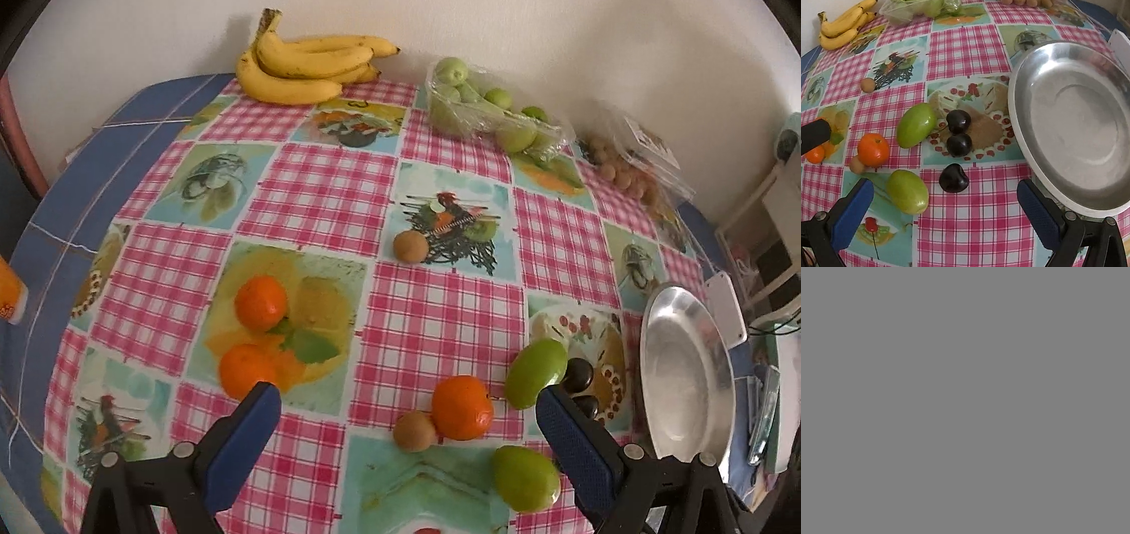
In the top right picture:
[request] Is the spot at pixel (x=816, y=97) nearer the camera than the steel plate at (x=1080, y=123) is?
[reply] No.
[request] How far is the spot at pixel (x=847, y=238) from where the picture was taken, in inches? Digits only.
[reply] 2.2
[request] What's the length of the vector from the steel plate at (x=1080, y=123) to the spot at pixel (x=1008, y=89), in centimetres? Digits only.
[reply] 10.7
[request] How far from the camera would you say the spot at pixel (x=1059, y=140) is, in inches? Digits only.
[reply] 6.9
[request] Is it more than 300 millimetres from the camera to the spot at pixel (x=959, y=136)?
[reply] No.
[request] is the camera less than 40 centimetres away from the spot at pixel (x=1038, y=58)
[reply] Yes.
